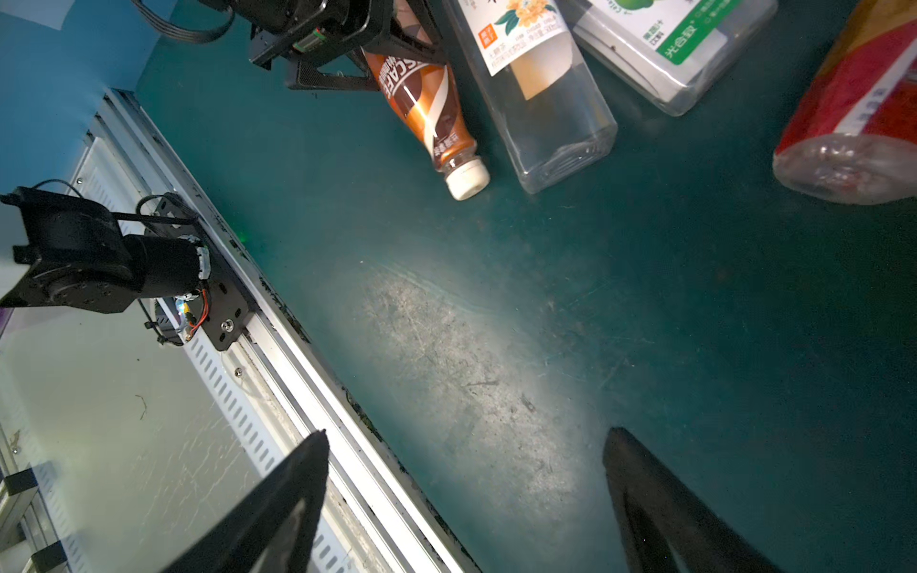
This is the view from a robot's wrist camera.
Query: Fingertip proximity: the plastic bottle at (542, 98) or the white flowered label at (511, 25)?
Result: plastic bottle
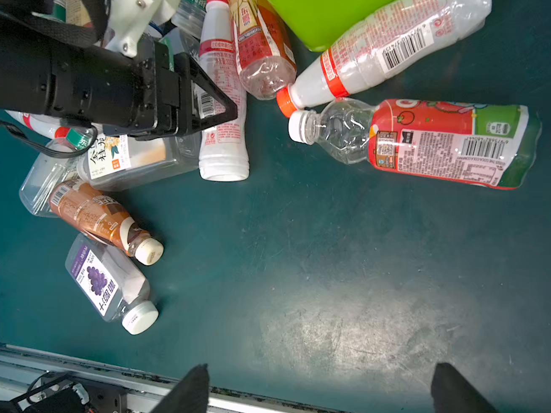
Query: Fingertip proximity: the red cap at (284, 97) or the plastic bottle at (449, 140)?
Result: plastic bottle
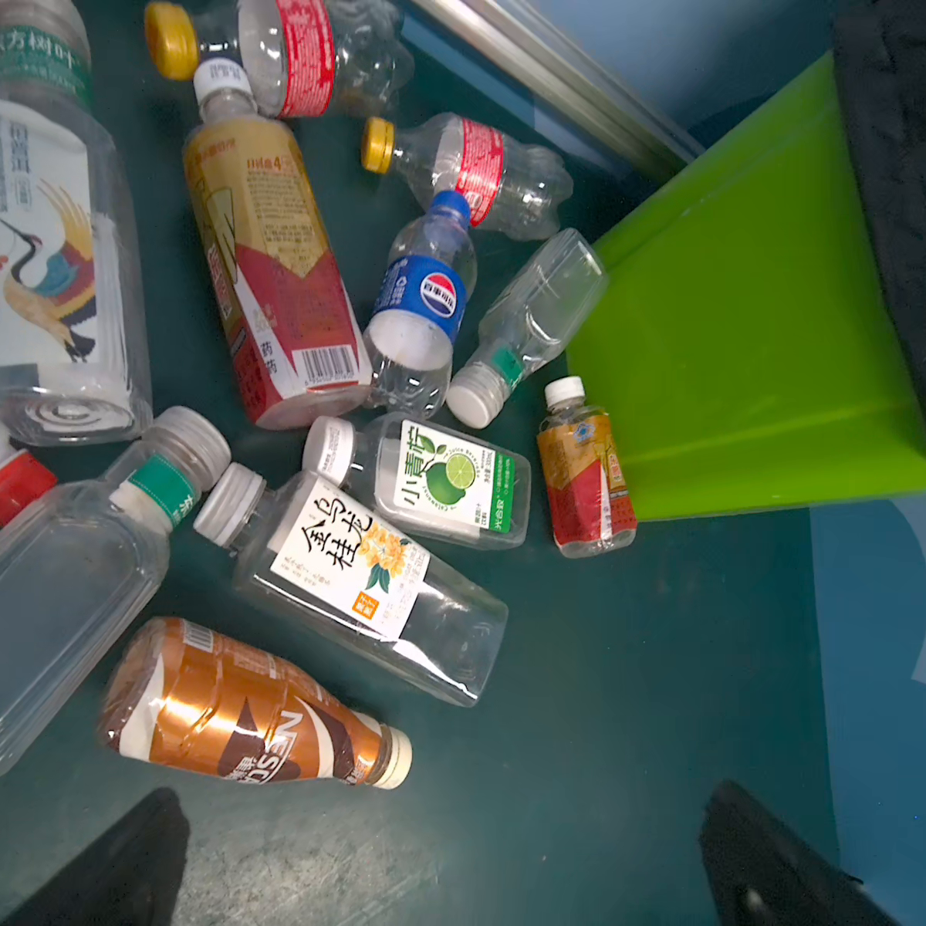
Query: Fingertip proximity: the lime-green bin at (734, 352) or the red cap?
Result: red cap
